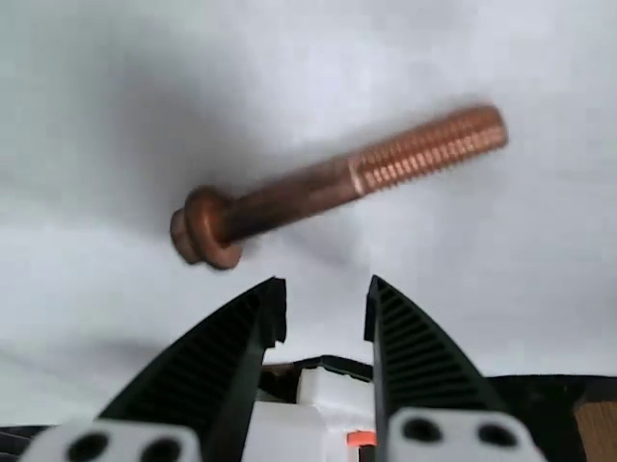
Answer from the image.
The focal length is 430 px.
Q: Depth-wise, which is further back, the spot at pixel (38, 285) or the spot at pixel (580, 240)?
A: The spot at pixel (38, 285)
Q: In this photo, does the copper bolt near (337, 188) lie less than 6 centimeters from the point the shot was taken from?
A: Nope
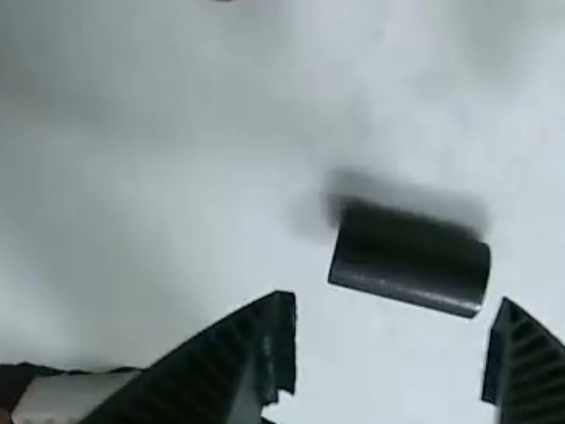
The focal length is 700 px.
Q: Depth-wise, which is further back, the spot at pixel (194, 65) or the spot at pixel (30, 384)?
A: The spot at pixel (30, 384)
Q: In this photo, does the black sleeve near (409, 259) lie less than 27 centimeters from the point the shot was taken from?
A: Yep
